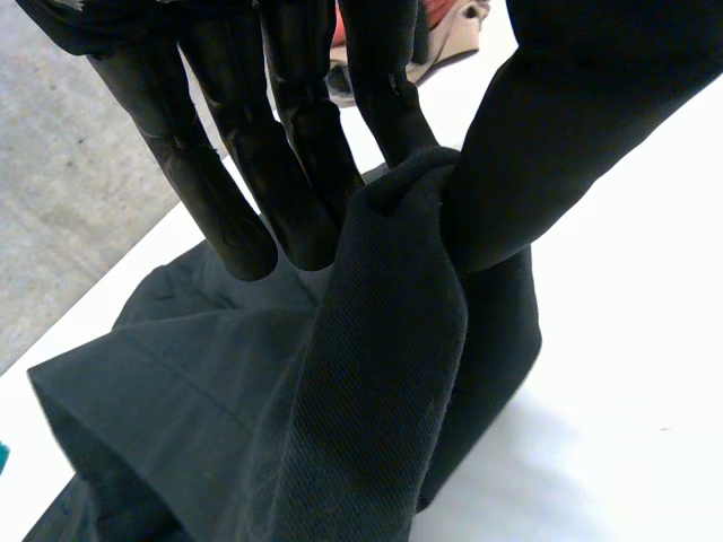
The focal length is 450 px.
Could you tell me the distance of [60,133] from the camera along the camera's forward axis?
2.159 ft

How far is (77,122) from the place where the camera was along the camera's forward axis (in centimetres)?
67.2

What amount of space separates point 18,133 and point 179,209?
238mm

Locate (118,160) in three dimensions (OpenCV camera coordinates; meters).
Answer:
(-0.399, -0.186, 0.718)

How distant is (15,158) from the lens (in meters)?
0.623

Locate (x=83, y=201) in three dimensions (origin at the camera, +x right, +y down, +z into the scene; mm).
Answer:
(-438, -115, 689)

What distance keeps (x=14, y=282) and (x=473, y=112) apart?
671 mm

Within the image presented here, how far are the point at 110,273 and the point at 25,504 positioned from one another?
1.321 feet

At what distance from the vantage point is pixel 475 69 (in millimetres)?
543

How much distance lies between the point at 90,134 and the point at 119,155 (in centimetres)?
4.8

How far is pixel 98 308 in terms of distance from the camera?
0.628 metres

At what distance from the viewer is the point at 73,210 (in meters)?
0.680

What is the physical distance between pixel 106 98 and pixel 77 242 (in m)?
0.232

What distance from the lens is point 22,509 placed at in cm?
37.4

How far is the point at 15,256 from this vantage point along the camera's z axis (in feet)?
2.084

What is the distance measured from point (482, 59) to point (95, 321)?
0.619 metres

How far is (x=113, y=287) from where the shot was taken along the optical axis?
0.661 metres

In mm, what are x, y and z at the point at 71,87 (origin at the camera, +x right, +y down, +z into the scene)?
(-438, -282, 661)
